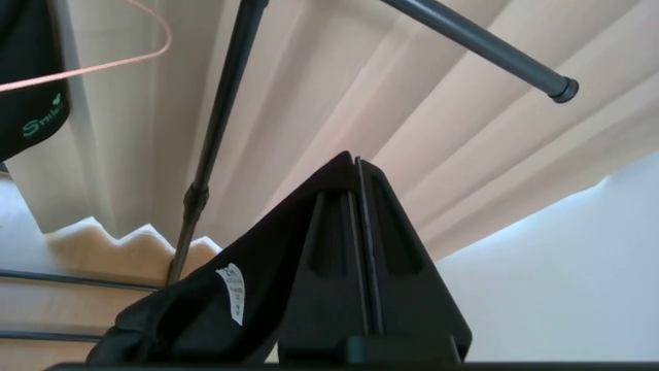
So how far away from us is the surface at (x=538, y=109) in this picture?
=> It's roughly 65.6 centimetres from the lens.
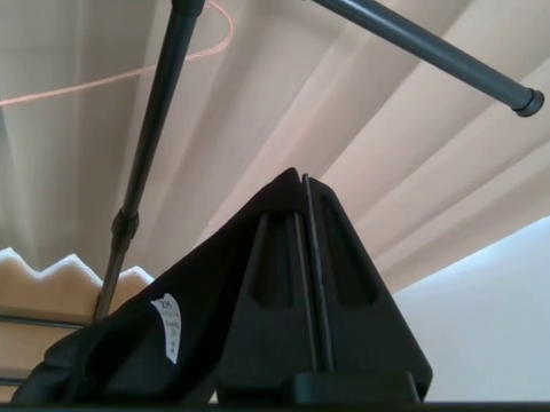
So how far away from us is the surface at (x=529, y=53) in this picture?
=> It's roughly 55.8 centimetres from the lens.
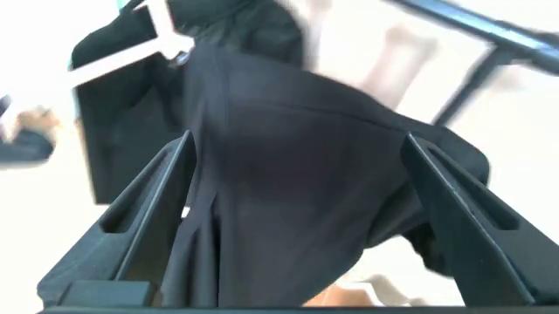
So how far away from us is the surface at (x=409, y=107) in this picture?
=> It's roughly 62.5 centimetres from the lens.
